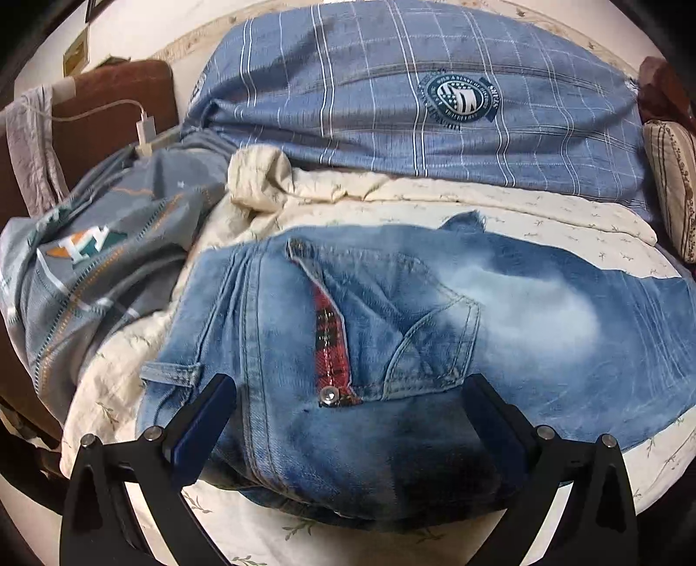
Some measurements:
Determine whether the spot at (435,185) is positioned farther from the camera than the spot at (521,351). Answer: Yes
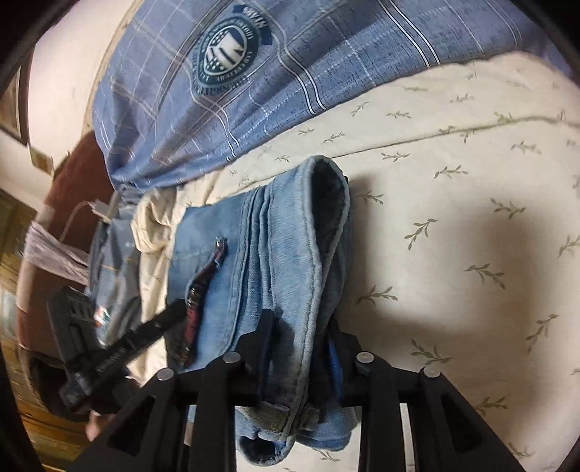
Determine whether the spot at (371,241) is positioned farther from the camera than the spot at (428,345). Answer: Yes
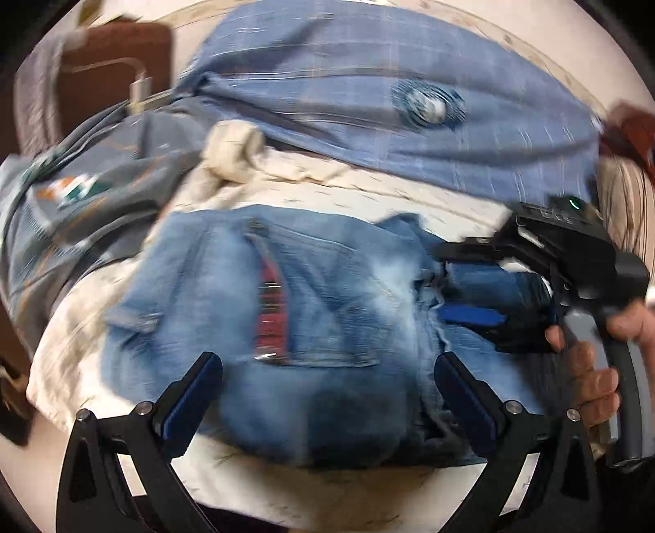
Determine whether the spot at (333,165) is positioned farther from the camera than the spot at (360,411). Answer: Yes
